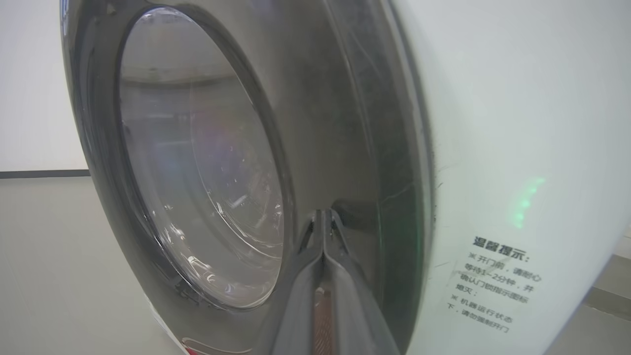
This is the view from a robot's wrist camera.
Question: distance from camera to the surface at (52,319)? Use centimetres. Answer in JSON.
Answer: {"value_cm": 53.0}

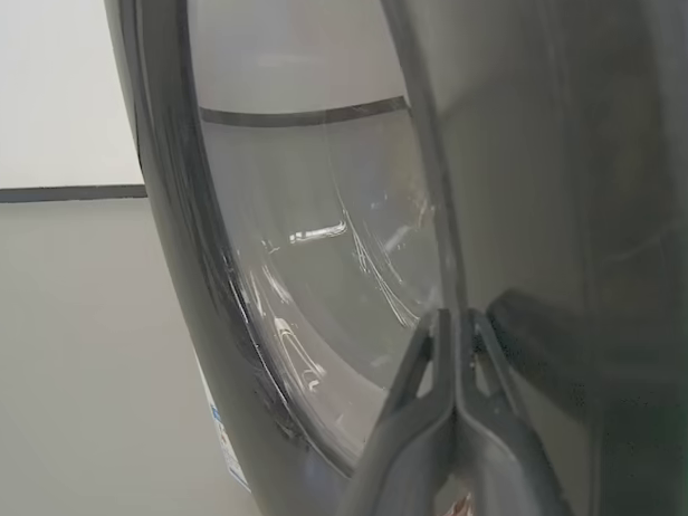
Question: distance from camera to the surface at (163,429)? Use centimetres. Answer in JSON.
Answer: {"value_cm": 77.8}

